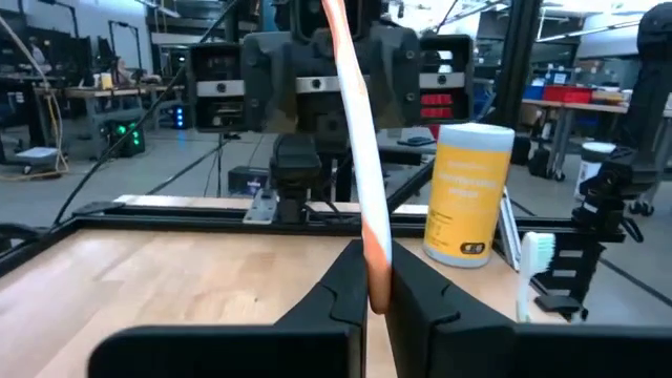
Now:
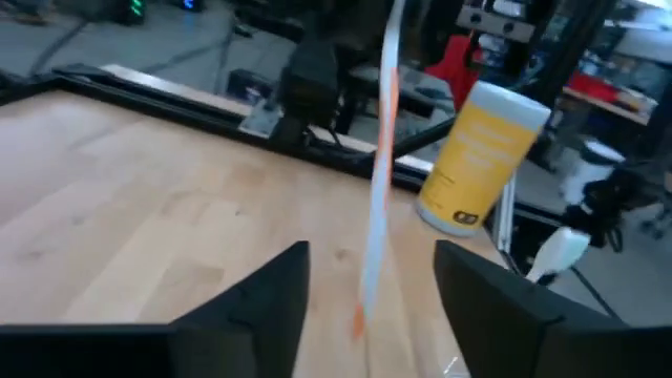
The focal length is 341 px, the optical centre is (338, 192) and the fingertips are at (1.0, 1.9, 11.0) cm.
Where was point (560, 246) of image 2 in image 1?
[530, 248]
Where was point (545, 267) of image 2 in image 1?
[529, 272]
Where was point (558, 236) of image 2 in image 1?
[526, 240]
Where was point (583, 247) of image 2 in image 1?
[550, 244]
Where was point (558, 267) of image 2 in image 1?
[537, 268]
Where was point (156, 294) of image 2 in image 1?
out of view
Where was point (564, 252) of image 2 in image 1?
[536, 254]
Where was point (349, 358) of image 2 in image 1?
out of view
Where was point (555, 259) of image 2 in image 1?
[532, 263]
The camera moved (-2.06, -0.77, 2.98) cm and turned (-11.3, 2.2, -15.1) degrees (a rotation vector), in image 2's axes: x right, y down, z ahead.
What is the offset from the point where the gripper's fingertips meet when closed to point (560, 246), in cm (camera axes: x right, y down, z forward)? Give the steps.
Match in image 1: (530, 248)
Lens distortion: small
With the camera's turn undone = (530, 248) rotated by (11.3, -2.2, 15.1) degrees = (497, 225)
Shift in x = 497 - 560 = -63 px
Pixels from centre = 497 - 338 = 159 px
Depth = (focal length * move right - pixels from centre * move ahead) / shift = (341 * (-2.06) - 159 * 2.98) / (-63) = (-702.46 - 473.82) / (-63) = -1176.28 / (-63) = 18.7 cm
Right of the camera = (x - centre x) * depth / focal length = (560 - 338) * 18.7 / 341 = 12.2 cm
Down from the camera = (y - centre y) * depth / focal length = (246 - 192) * 18.7 / 341 = 3.0 cm
From the fingertips = (right, down, depth) - fingertips = (12.2, 3.0, 18.7) - (1.0, 1.9, 11.0) = (11.2, 1.1, 7.7) cm
Would closing now pinch that exact spot? no
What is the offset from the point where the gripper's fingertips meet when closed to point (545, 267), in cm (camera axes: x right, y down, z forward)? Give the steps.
Match in image 1: (529, 272)
Lens distortion: small
With the camera's turn undone = (529, 272) rotated by (11.3, -2.2, 15.1) degrees = (488, 245)
Shift in x = 488 - 545 = -57 px
Pixels from centre = 488 - 338 = 150 px
Depth = (focal length * move right - pixels from centre * move ahead) / shift = (341 * (-2.06) - 150 * 2.98) / (-57) = (-702.46 - 447) / (-57) = -1149.46 / (-57) = 20.2 cm
Right of the camera = (x - centre x) * depth / focal length = (545 - 338) * 20.2 / 341 = 12.3 cm
Down from the camera = (y - centre y) * depth / focal length = (267 - 192) * 20.2 / 341 = 4.4 cm
From the fingertips = (right, down, depth) - fingertips = (12.3, 4.4, 20.2) - (1.0, 1.9, 11.0) = (11.3, 2.5, 9.2) cm
Would closing now pinch that exact spot? no
